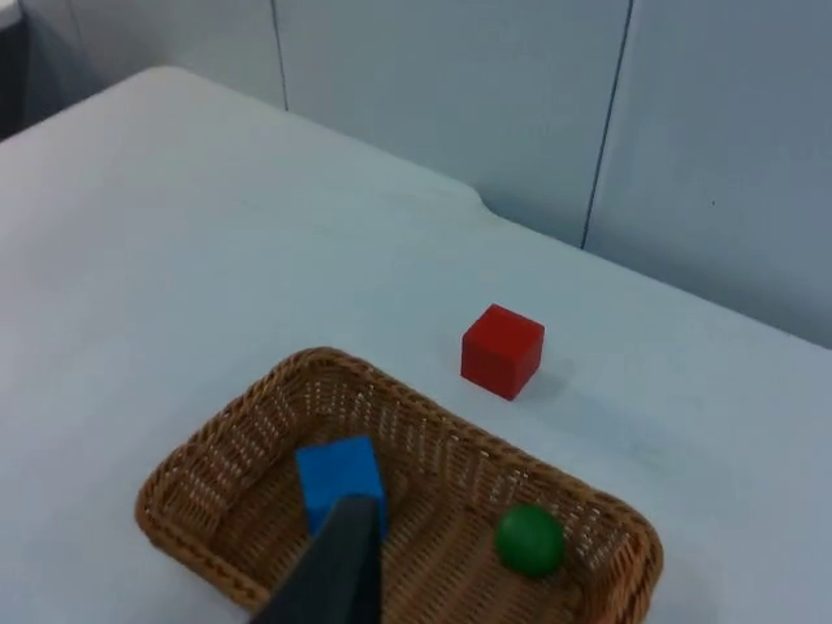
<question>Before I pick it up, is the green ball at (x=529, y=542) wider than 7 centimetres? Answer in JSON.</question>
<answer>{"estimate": false}</answer>
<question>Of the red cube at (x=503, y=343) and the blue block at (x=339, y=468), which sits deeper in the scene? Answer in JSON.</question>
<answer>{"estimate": "red cube"}</answer>
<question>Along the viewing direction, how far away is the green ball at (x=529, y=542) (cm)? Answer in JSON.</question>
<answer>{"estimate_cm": 49.5}</answer>
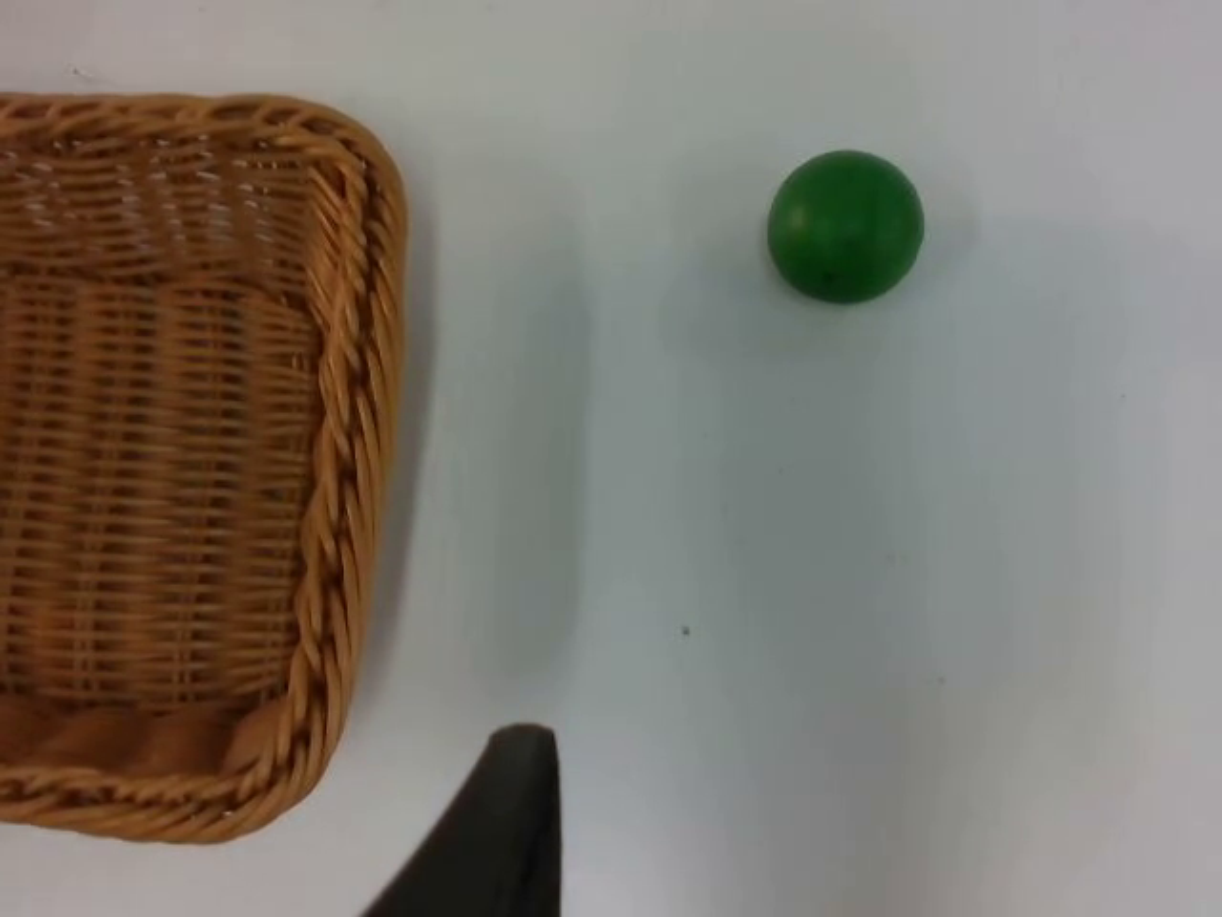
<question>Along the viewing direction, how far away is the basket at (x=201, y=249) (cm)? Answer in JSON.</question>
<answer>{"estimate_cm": 35.0}</answer>
